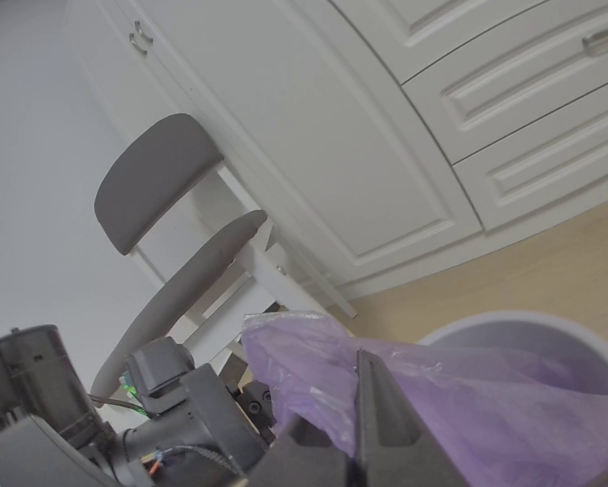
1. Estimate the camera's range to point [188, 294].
Point [188, 294] appears at a camera distance of 0.236 meters.
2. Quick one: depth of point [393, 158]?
The distance between the lens and point [393, 158] is 0.431 meters.
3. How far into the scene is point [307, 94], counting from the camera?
From where the picture was taken, point [307, 94] is about 0.422 meters away.
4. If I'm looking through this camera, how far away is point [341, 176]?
The scene depth at point [341, 176] is 0.507 meters.
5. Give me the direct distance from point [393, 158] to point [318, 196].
The straight-line distance between point [393, 158] and point [318, 196] is 0.204 meters.
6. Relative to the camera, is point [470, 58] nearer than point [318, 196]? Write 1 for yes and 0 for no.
1
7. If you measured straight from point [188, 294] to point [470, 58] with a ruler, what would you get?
As the crow flies, point [188, 294] to point [470, 58] is 0.527 meters.
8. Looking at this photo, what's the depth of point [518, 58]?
The picture puts point [518, 58] at a depth of 0.214 meters.
